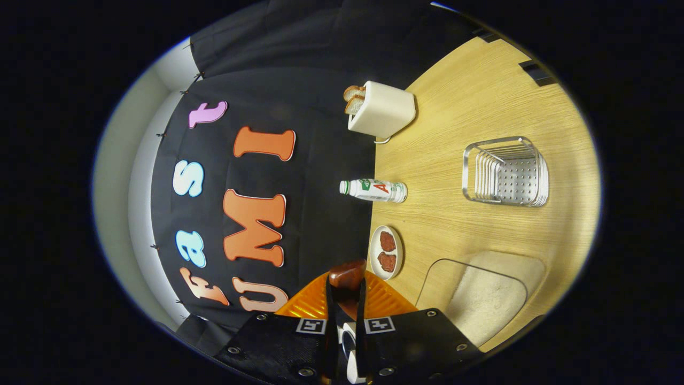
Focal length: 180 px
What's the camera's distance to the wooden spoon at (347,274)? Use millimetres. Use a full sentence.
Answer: From where the picture was taken, the wooden spoon at (347,274) is about 105 millimeters away.
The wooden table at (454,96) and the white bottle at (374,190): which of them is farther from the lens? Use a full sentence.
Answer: In terms of distance to the camera, between the wooden table at (454,96) and the white bottle at (374,190) the larger belongs to the white bottle.
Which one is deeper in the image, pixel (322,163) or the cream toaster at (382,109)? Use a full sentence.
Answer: Comparing how far the cream toaster at (382,109) and pixel (322,163) are from the camera, the farther is pixel (322,163).
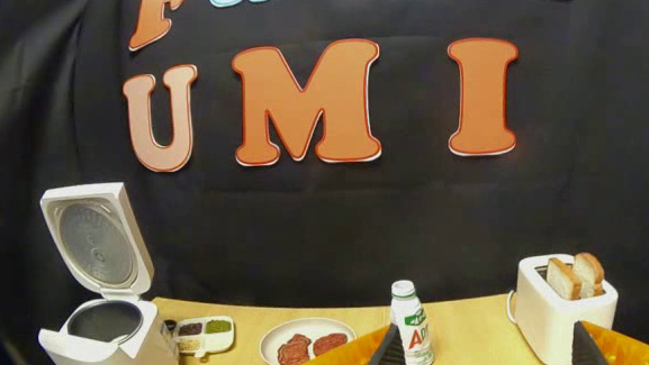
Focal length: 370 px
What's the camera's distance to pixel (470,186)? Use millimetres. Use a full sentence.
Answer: From where the picture was taken, pixel (470,186) is about 758 millimeters away.
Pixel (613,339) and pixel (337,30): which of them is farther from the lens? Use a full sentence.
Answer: In terms of distance to the camera, between pixel (613,339) and pixel (337,30) the larger belongs to pixel (337,30).
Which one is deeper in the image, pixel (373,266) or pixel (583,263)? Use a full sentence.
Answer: Comparing how far pixel (583,263) and pixel (373,266) are from the camera, the farther is pixel (373,266).
